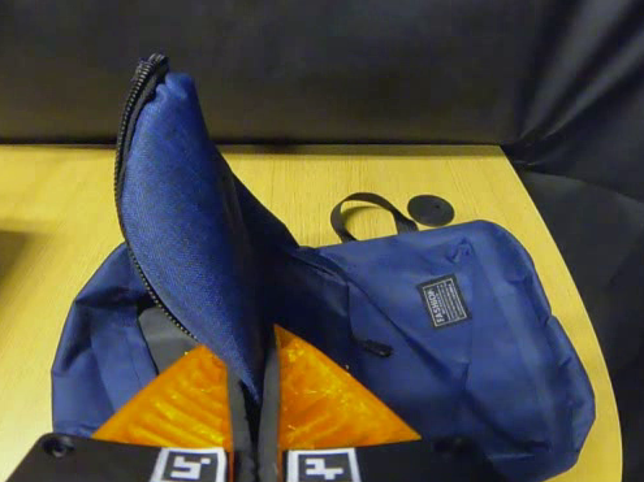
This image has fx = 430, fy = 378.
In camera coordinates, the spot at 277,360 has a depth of 125 mm.
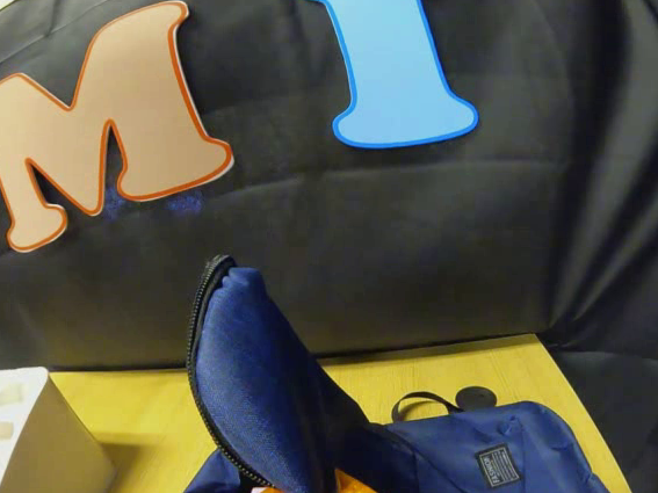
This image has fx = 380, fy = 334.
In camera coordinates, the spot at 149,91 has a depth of 340 mm.
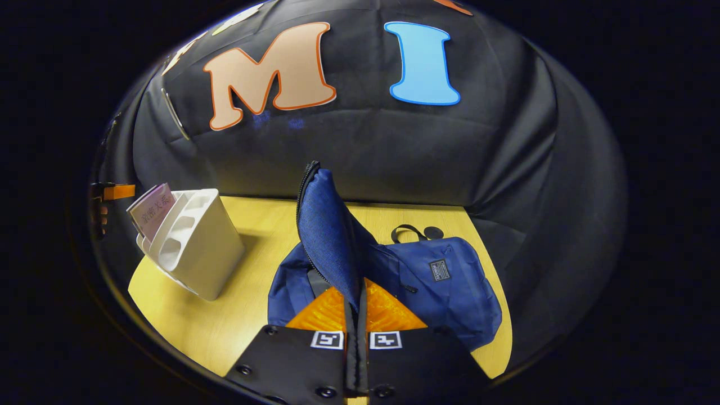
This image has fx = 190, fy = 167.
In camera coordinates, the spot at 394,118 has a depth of 323 mm.
